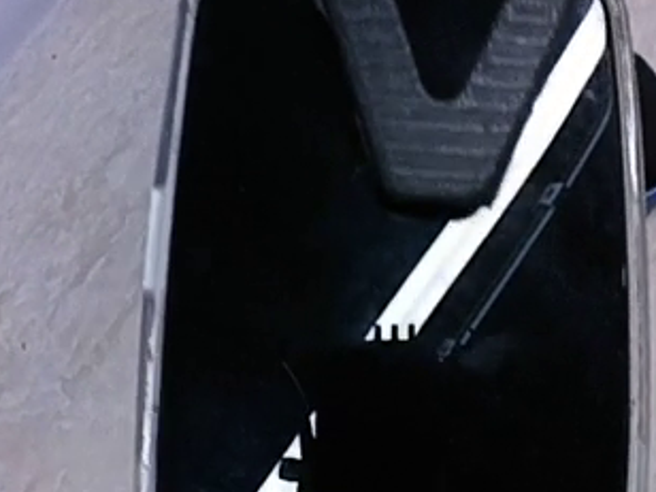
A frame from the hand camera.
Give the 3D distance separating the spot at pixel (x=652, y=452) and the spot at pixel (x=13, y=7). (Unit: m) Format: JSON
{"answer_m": 0.615}
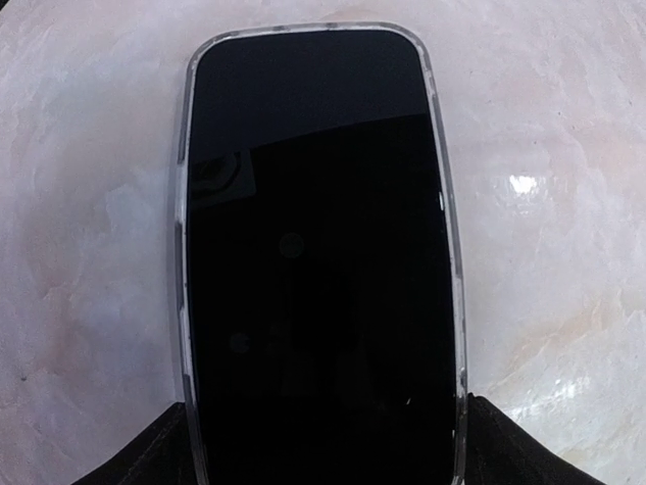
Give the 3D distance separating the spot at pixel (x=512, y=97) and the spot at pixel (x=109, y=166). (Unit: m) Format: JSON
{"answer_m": 0.140}
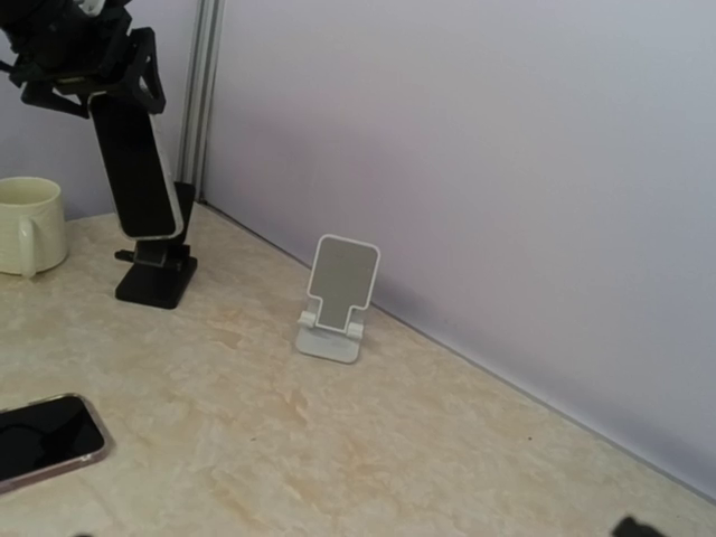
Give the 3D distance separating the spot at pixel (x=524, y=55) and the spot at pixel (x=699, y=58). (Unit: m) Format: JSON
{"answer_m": 0.173}
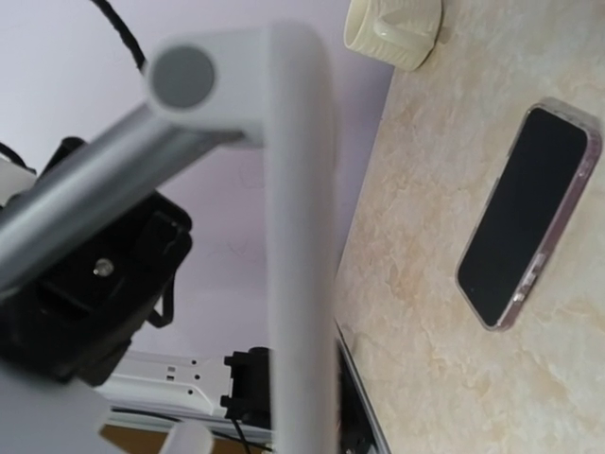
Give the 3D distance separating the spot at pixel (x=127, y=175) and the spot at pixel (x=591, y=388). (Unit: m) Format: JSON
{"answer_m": 0.260}
